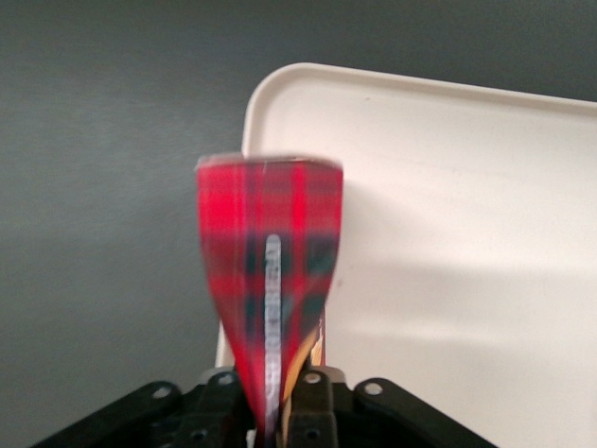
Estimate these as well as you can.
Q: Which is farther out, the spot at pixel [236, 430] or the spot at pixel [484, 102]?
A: The farther one is the spot at pixel [484, 102].
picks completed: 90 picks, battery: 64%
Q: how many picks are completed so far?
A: 90 picks are completed so far.
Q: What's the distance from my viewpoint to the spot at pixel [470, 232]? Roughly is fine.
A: The depth is 231 millimeters.
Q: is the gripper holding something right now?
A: Yes, there's an item held between its jaws.
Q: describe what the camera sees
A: A black gripper is pinching a red plaid item near the corner of a white tray on a dark grey surface.
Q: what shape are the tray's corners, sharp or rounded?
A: The visible tray corner is rounded.
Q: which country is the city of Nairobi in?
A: Nairobi is in Kenya.
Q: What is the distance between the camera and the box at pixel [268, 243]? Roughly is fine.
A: The camera is 124 millimeters from the box at pixel [268, 243].
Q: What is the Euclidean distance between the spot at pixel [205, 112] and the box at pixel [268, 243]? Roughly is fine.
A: Roughly 140 millimeters in a straight line.
